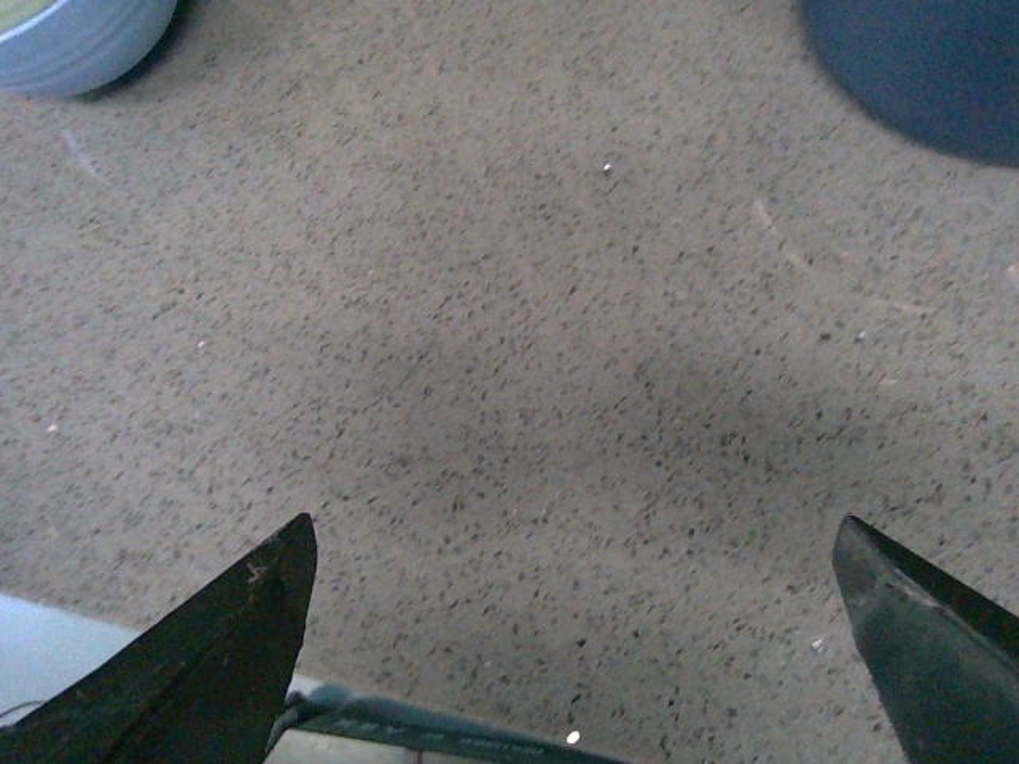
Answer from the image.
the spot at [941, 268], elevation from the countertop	0in.
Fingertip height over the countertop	4in.
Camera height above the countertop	8in.
